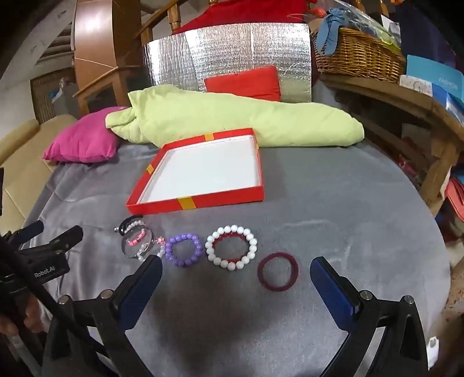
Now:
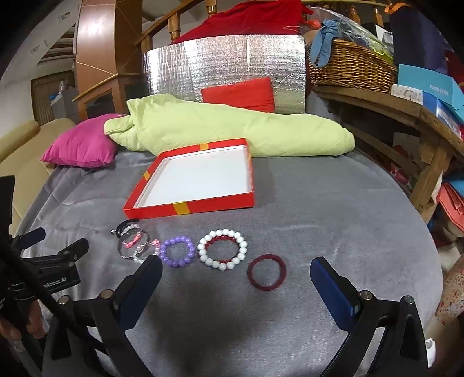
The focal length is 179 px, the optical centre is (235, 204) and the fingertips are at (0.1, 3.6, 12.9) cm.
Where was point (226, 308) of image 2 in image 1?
[234, 309]
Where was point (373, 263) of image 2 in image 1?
[385, 262]
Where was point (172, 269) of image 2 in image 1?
[178, 268]
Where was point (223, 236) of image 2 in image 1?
[232, 232]
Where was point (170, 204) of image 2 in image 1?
[175, 199]
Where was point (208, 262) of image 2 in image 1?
[216, 261]
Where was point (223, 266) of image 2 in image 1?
[232, 266]
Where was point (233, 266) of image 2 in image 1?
[242, 265]
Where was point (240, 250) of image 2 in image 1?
[250, 248]
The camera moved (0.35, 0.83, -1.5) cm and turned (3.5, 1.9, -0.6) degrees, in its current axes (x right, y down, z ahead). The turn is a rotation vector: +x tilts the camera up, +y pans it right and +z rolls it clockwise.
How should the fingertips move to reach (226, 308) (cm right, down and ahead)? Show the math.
Same point in image 1: (234, 309)
Lens distortion: too large to triangulate
Depth ≈ 18.0 cm
Right of the camera ≈ -1.0 cm
Down from the camera ≈ 11.9 cm
Offset = (right, down, depth) − fingertips = (-1.0, 11.9, 18.0) − (0.1, 3.6, 12.9) = (-1.1, 8.3, 5.1) cm
Would the fingertips close on that exact spot? no
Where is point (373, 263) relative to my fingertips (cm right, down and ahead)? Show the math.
Same point in image 1: (385, 262)
Lens distortion: too large to triangulate
Depth ≈ 19.5 cm
Right of the camera ≈ 20.5 cm
Down from the camera ≈ 8.8 cm
Offset = (right, down, depth) − fingertips = (20.5, 8.8, 19.5) − (0.1, 3.6, 12.9) = (20.4, 5.2, 6.6) cm
Would the fingertips close on that exact spot? no
